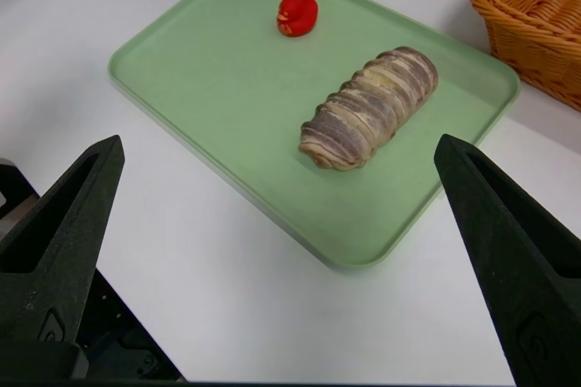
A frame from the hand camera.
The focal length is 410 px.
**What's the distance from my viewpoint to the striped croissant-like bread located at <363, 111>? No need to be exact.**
36 centimetres.

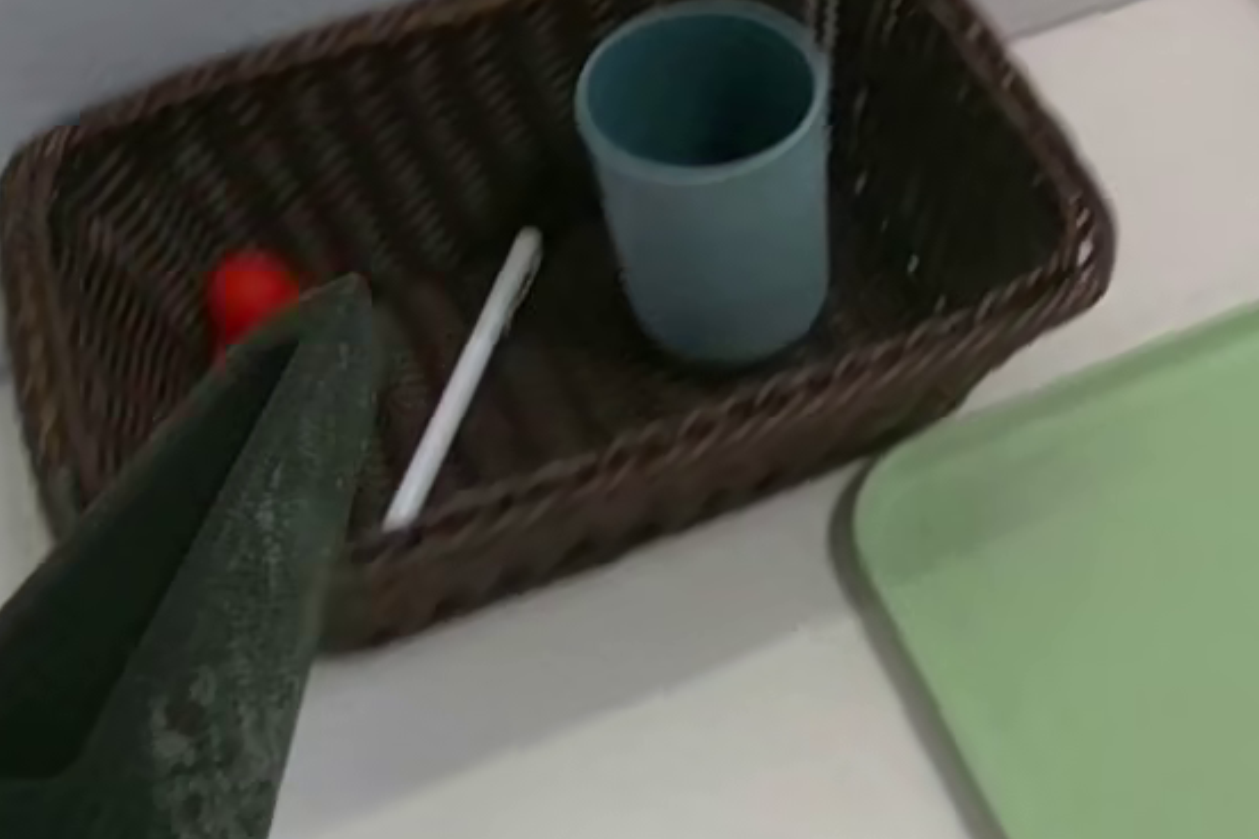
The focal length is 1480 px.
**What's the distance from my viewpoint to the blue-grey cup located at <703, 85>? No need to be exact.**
46 centimetres.

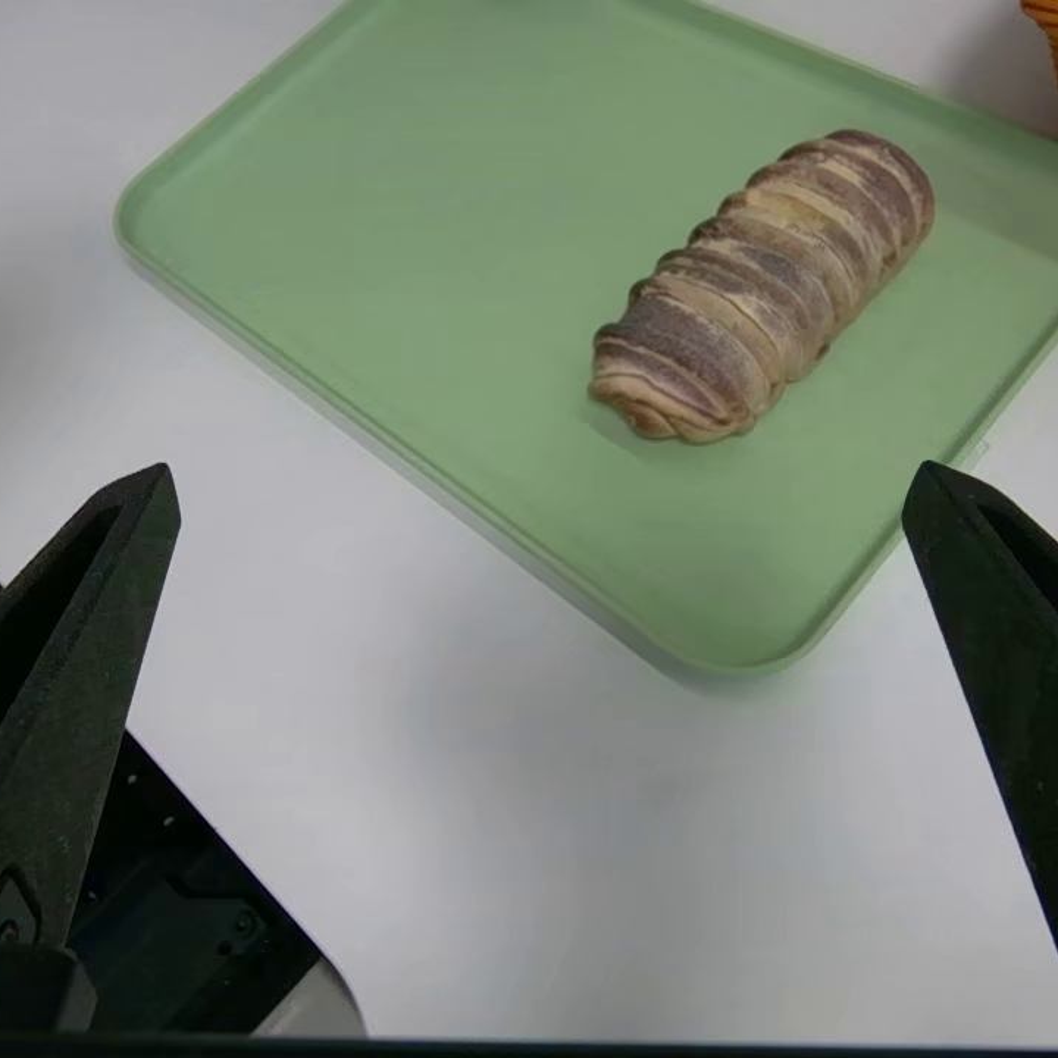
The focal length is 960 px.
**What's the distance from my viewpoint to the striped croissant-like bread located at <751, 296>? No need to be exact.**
33 centimetres.

